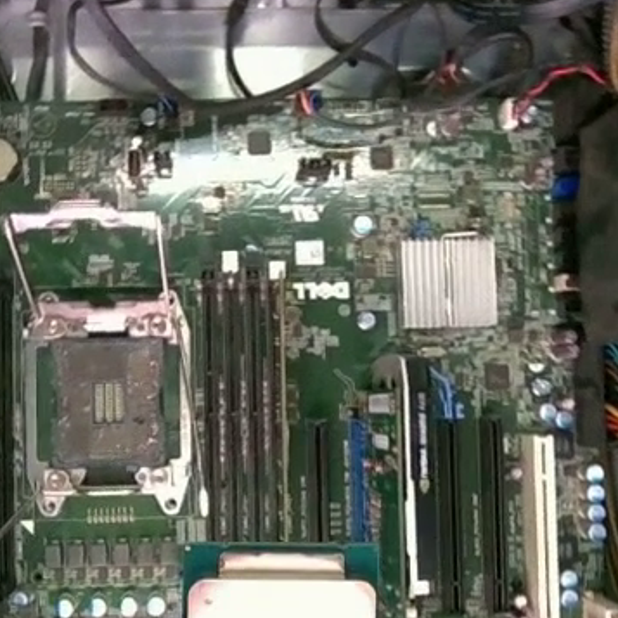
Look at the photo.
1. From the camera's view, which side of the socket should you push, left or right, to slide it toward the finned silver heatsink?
left
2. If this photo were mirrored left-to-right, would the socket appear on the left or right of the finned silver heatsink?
right
